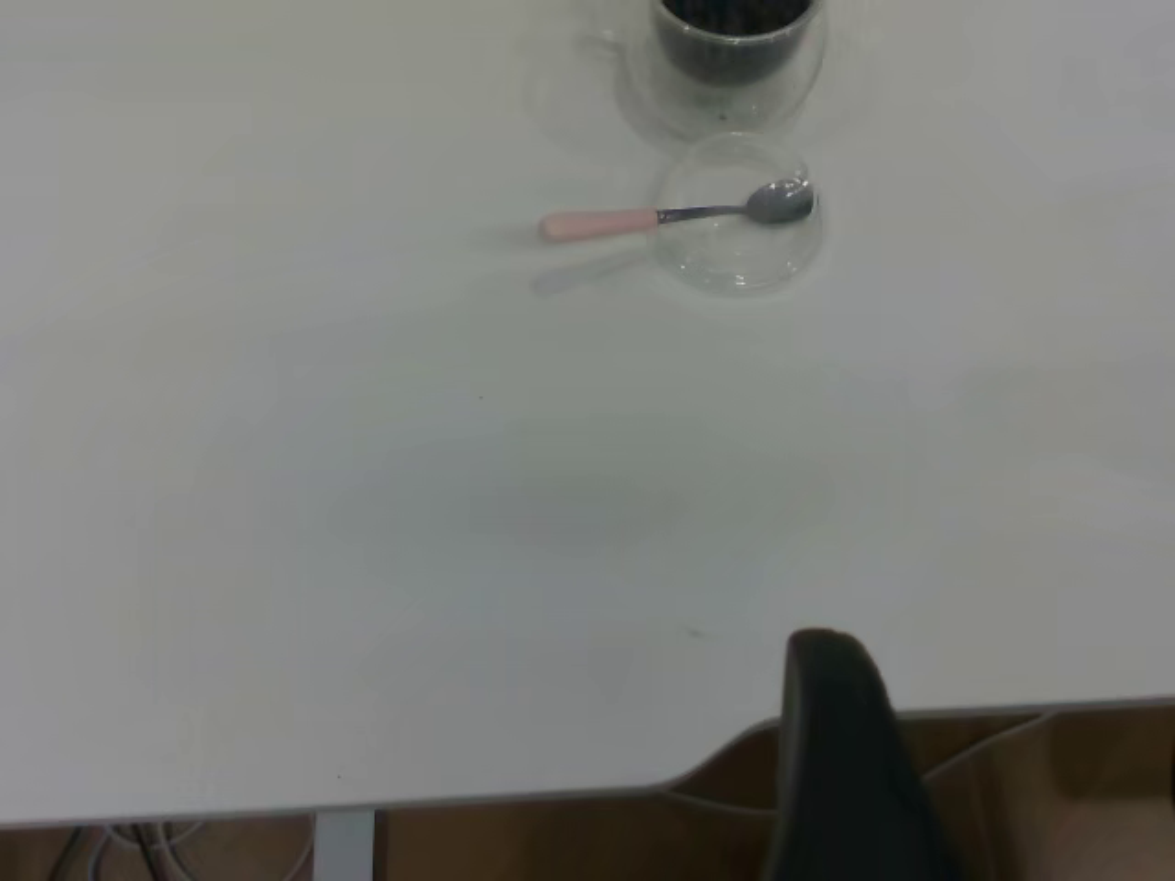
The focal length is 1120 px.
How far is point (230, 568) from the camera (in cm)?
48.2
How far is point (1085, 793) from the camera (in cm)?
114.7
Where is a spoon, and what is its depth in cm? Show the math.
Pixel: (784, 200)
Edges: (545, 237), (814, 196)
Size in pixels = sqrt((814 - 545)**2 + (237 - 196)**2) = 272 px
Real size ~ 13.4 cm
Distance from the camera = focal length * real size / size in pixels = 1120 * 13.4 / 272 = 55.2 cm
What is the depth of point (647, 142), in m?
0.58
